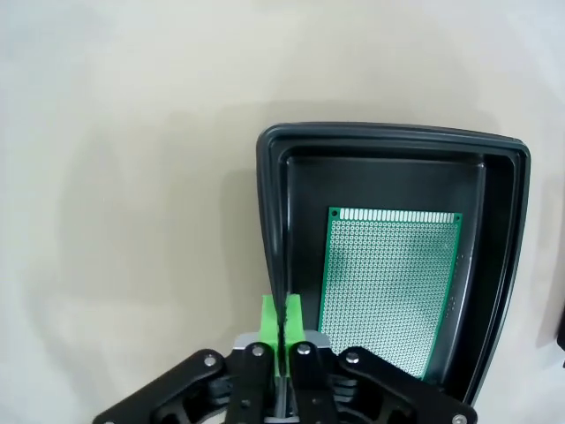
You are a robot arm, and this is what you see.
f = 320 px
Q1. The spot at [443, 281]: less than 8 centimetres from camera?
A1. no

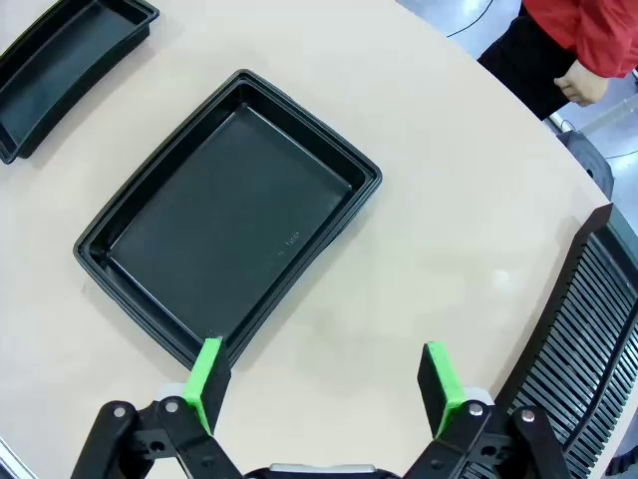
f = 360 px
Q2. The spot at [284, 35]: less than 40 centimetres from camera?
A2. yes

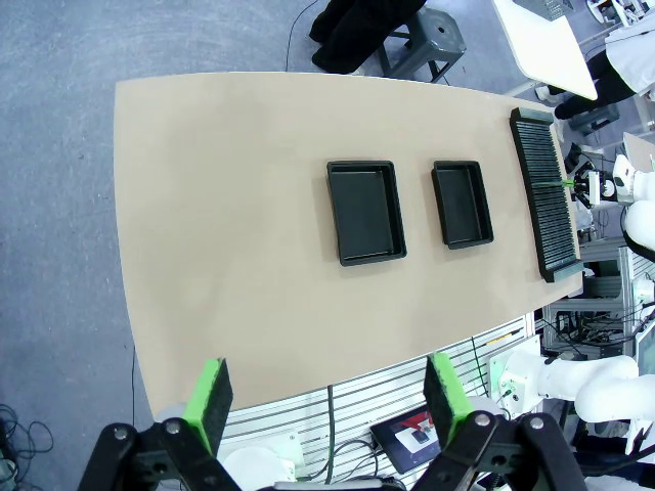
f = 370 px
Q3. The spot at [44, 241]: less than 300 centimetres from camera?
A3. yes

